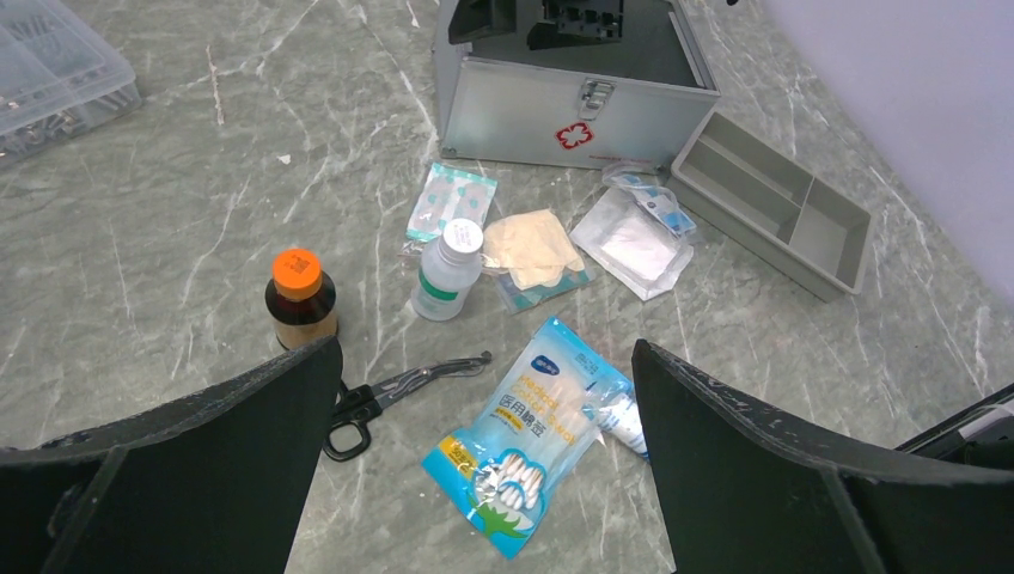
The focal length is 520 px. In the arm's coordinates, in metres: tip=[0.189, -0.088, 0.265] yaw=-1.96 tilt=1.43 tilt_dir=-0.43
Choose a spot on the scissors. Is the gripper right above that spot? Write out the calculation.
Scissors: pixel (364, 401)
Going straight down, the gripper lands at: (400, 493)
Error right in the picture ≈ -0.034 m
Error up in the picture ≈ 0.063 m
Picture right, in the arm's axes = (cos(yaw), sin(yaw)) = (cos(-1.96), sin(-1.96)) = (-0.379, -0.925)
Picture up, in the arm's axes = (-sin(yaw), cos(yaw)) = (0.925, -0.379)
Move = error right · picture right + error up · picture up = -0.034 · (-0.379, -0.925) + 0.063 · (0.925, -0.379) = (0.071, 0.008) m
Goal = tip + move = (0.189, -0.088) + (0.071, 0.008) = (0.260, -0.080) m
Distance to move = √(0.071² + 0.008²) = 0.071 m
Lined up (within 0.02 m)? 0.071 ≥ 0.02, so no
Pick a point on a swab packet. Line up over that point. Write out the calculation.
Swab packet: pixel (501, 460)
Going straight down, the gripper lands at: (400, 493)
Error right in the picture ≈ 0.067 m
Error up in the picture ≈ 0.023 m
Picture right, in the arm's axes = (cos(yaw), sin(yaw)) = (cos(-1.96), sin(-1.96)) = (-0.379, -0.925)
Picture up, in the arm's axes = (-sin(yaw), cos(yaw)) = (0.925, -0.379)
Move = error right · picture right + error up · picture up = 0.067 · (-0.379, -0.925) + 0.023 · (0.925, -0.379) = (-0.004, -0.071) m
Goal = tip + move = (0.189, -0.088) + (-0.004, -0.071) = (0.185, -0.159) m
Distance to move = √((-0.004)² + (-0.071)²) = 0.071 m
Lined up before moving (within 0.02 m)? 0.071 ≥ 0.02, so no
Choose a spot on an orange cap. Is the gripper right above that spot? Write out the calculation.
Orange cap: pixel (297, 274)
Going straight down, the gripper lands at: (400, 493)
Error right in the picture ≈ -0.084 m
Error up in the picture ≈ 0.106 m
Picture right, in the arm's axes = (cos(yaw), sin(yaw)) = (cos(-1.96), sin(-1.96)) = (-0.379, -0.925)
Picture up, in the arm's axes = (-sin(yaw), cos(yaw)) = (0.925, -0.379)
Move = error right · picture right + error up · picture up = -0.084 · (-0.379, -0.925) + 0.106 · (0.925, -0.379) = (0.130, 0.038) m
Goal = tip + move = (0.189, -0.088) + (0.130, 0.038) = (0.319, -0.050) m
Distance to move = √(0.130² + 0.038²) = 0.135 m
Lined up (within 0.02 m)? 0.135 ≥ 0.02, so no
